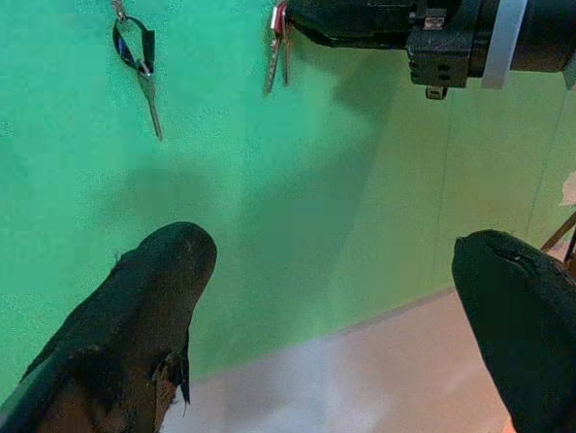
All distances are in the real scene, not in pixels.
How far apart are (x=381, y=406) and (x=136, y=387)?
457 millimetres

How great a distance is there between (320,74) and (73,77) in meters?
0.134

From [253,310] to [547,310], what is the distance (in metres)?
0.263

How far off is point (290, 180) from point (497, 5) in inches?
6.18

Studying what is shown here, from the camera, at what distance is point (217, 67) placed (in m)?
0.219

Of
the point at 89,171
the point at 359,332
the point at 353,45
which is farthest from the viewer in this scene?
the point at 359,332

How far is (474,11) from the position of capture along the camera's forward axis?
0.142m

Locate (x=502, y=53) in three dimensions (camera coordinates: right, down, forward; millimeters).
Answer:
(81, -61, 146)

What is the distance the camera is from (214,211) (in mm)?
259

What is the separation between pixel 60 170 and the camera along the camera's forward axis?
8.49 inches

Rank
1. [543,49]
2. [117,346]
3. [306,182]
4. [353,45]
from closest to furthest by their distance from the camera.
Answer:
[117,346]
[543,49]
[353,45]
[306,182]

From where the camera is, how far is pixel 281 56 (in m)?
0.223

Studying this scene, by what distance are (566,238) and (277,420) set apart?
37.1 cm

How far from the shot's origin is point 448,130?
29.1cm

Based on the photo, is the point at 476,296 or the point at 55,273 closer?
the point at 476,296

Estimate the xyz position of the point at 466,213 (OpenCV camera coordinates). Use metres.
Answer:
(0.158, -0.003, 0.345)

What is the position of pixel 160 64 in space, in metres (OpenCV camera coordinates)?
(-0.067, -0.080, 0.208)

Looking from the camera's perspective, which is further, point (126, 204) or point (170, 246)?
point (126, 204)

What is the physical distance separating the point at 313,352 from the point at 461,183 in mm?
200

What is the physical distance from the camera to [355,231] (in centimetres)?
30.9

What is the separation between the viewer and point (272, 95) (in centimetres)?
23.6

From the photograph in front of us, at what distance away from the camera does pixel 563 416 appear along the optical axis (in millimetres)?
61

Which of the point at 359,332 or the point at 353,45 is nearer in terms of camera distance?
the point at 353,45
